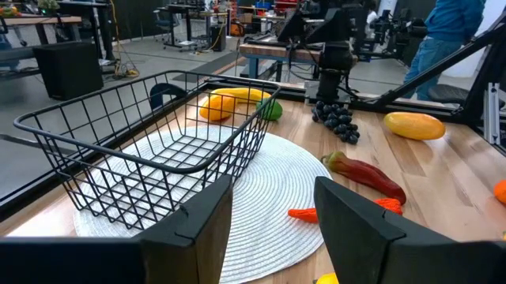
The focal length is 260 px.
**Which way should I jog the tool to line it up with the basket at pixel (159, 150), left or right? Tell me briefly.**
To grasp the basket at pixel (159, 150), the jaws have to slide left.

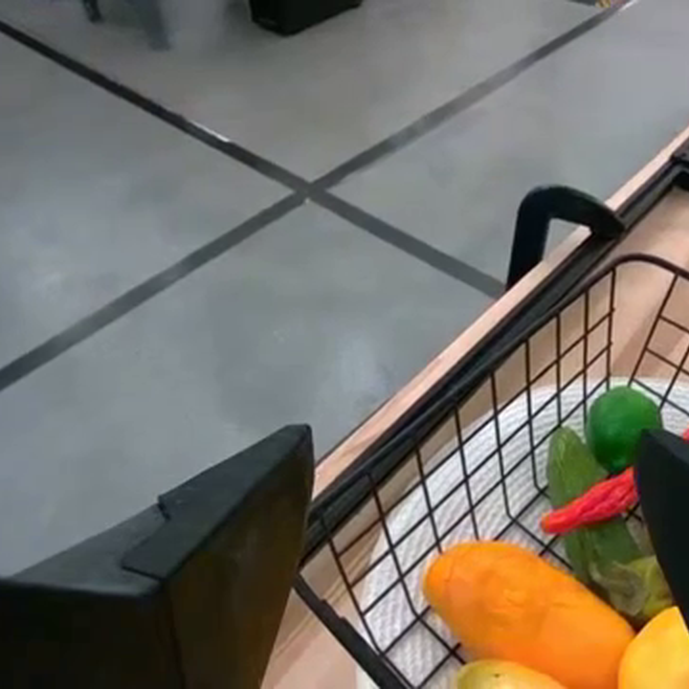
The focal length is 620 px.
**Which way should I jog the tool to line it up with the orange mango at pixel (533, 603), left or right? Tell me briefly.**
To grasp the orange mango at pixel (533, 603), the jaws have to slide right.

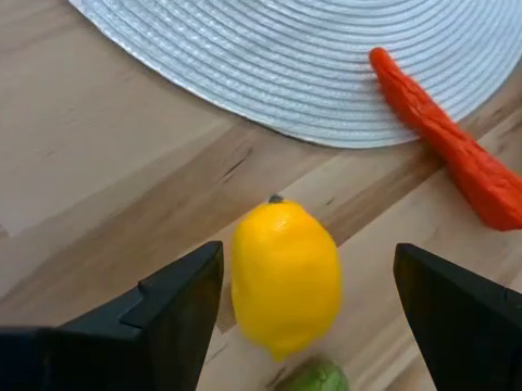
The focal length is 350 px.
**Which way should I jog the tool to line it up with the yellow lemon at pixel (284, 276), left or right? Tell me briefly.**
To grasp the yellow lemon at pixel (284, 276), the jaws have to slide left.

